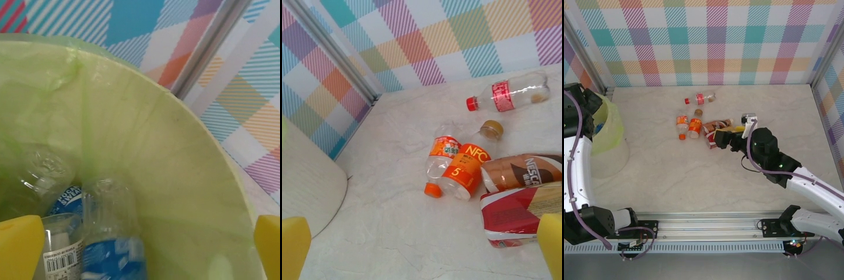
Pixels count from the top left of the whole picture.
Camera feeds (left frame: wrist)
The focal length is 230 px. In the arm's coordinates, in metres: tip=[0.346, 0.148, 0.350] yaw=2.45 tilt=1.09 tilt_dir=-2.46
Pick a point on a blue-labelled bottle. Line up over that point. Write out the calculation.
Blue-labelled bottle: at (109, 251)
Where the gripper would land: (90, 266)
Gap right in the picture ≈ 0.016 m
Gap up in the picture ≈ 0.013 m
Picture right, in the arm's axes = (cos(yaw), sin(yaw)) = (cos(2.45), sin(2.45)) = (-0.770, 0.638)
Picture up, in the arm's axes = (-sin(yaw), cos(yaw)) = (-0.638, -0.770)
Move = gap right · picture right + gap up · picture up = 0.016 · (-0.770, 0.638) + 0.013 · (-0.638, -0.770) = (-0.021, 0.000) m
Goal = tip + move = (0.346, 0.148) + (-0.021, 0.000) = (0.325, 0.148) m
Length of the move = √((-0.021)² + 0.000²) = 0.021 m
Lined up before the move (within 0.02 m)? 0.021 ≥ 0.02, so no
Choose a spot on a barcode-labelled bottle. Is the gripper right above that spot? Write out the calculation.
Barcode-labelled bottle: at (60, 254)
Where the gripper would land: (90, 266)
Gap right in the picture ≈ -0.029 m
Gap up in the picture ≈ 0.012 m
Picture right, in the arm's axes = (cos(yaw), sin(yaw)) = (cos(2.45), sin(2.45)) = (-0.770, 0.638)
Picture up, in the arm's axes = (-sin(yaw), cos(yaw)) = (-0.638, -0.770)
Move = gap right · picture right + gap up · picture up = -0.029 · (-0.770, 0.638) + 0.012 · (-0.638, -0.770) = (0.015, -0.028) m
Goal = tip + move = (0.346, 0.148) + (0.015, -0.028) = (0.361, 0.120) m
Length of the move = √(0.015² + (-0.028)²) = 0.032 m
Lined up (within 0.02 m)? 0.032 ≥ 0.02, so no
